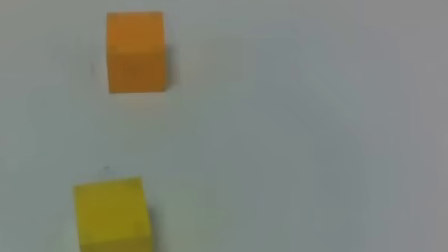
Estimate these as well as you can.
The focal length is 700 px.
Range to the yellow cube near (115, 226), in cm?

~38.2 cm

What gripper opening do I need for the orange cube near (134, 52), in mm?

~40 mm

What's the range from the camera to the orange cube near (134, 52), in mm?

~469 mm

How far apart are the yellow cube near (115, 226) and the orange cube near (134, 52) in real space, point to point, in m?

~0.143 m

